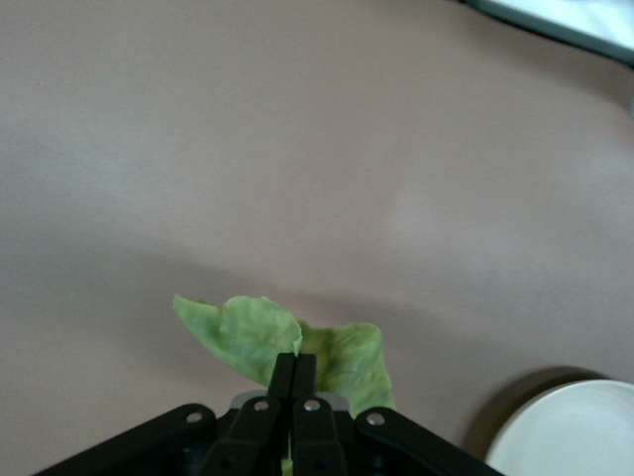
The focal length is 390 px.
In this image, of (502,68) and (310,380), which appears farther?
(502,68)

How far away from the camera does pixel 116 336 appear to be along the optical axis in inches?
12.57

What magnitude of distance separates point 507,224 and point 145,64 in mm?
335

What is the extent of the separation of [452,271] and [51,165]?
34.7cm

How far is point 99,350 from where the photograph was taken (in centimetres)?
31.9

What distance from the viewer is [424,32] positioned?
0.324m

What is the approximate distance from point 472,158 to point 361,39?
0.138 metres

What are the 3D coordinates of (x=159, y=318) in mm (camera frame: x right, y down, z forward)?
(-134, 64, 321)

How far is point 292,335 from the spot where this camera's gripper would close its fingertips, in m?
0.022

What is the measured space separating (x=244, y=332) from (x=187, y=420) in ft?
0.200

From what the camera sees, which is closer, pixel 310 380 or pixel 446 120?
pixel 310 380

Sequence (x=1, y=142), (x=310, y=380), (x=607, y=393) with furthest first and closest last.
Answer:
(x=607, y=393)
(x=1, y=142)
(x=310, y=380)

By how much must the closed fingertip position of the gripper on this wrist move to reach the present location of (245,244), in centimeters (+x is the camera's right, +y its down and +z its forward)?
(-5.3, -6.0, 15.9)

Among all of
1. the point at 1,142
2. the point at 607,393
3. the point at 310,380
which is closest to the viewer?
the point at 310,380

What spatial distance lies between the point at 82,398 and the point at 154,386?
60 mm

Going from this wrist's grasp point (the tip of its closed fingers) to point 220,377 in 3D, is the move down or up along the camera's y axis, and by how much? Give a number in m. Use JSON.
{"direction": "down", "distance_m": 0.053}

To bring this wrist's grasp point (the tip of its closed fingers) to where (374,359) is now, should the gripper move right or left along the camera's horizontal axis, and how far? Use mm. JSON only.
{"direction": "right", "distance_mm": 34}

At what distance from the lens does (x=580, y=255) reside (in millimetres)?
343

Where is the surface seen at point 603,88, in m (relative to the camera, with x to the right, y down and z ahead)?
(0.251, -0.136, 0.337)

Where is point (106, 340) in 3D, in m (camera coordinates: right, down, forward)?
(-0.179, 0.082, 0.319)

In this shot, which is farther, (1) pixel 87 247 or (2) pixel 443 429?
(2) pixel 443 429

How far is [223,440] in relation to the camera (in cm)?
9.6

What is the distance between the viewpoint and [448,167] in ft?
1.087

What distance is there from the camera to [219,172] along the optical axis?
1.046 ft

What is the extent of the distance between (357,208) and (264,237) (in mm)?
83

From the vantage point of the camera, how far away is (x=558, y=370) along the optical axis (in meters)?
0.347

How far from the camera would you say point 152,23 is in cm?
30.9
